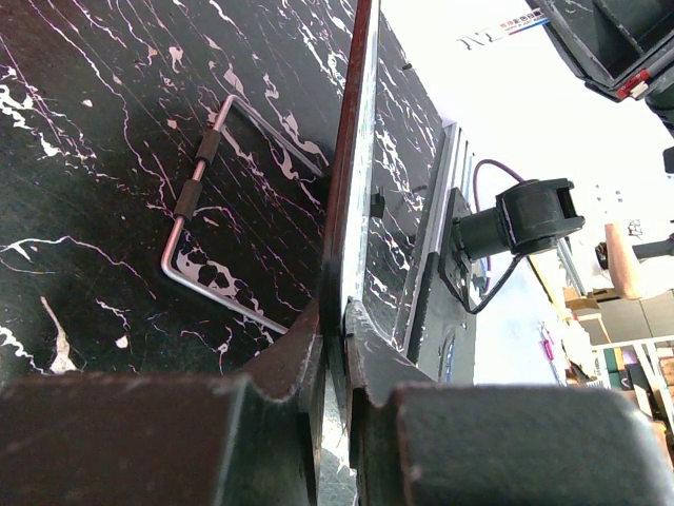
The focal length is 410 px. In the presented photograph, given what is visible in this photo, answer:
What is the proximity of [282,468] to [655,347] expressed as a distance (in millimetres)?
4227

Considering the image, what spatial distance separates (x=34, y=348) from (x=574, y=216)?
52.6cm

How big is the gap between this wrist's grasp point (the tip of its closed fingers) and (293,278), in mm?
153

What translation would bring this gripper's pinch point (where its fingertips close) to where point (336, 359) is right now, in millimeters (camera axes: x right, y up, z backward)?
(1, -10, 30)

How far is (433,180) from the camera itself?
0.60m

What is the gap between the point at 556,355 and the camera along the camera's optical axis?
2.881 feet

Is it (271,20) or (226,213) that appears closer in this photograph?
(226,213)

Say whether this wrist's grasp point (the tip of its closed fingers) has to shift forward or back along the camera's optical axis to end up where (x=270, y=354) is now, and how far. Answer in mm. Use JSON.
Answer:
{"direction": "back", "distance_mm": 55}

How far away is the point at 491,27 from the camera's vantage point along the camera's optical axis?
27.4cm

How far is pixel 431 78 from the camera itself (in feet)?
2.38

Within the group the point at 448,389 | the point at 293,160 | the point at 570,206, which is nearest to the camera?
the point at 448,389

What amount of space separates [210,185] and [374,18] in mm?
147

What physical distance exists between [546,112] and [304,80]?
55.1 centimetres

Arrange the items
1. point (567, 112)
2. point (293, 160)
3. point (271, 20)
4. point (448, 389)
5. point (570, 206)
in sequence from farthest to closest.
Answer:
point (567, 112), point (570, 206), point (271, 20), point (293, 160), point (448, 389)

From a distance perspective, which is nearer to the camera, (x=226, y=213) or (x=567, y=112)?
(x=226, y=213)

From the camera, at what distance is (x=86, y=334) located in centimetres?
18.1

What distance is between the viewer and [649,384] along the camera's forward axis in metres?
3.16

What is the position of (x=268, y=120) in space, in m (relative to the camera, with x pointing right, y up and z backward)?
(-0.056, 0.109, -0.328)

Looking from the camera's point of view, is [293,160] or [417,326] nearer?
[293,160]

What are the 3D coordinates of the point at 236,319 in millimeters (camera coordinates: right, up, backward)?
(-62, -38, -248)

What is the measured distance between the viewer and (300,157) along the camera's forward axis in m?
0.35

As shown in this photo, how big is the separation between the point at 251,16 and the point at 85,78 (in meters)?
0.18

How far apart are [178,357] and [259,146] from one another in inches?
6.67

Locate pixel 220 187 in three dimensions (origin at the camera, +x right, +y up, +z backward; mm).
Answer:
(-77, 45, -267)

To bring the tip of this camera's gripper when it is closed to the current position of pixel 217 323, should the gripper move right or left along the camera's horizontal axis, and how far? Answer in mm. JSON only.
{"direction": "left", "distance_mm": 68}

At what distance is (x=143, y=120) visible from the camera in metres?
0.24

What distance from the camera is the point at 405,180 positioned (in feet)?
1.69
